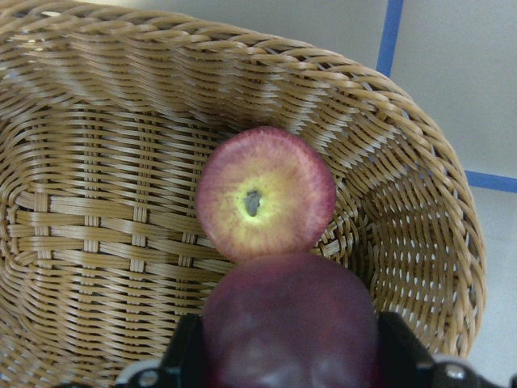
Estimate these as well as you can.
How far left or right, up or down, and forward or back must the fingertips move to reach the apple seen at (266, 189)? Report lengths in centimeters. Return JSON. Positive means right and down and forward. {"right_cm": -0.9, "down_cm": -5.8, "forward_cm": 2.1}
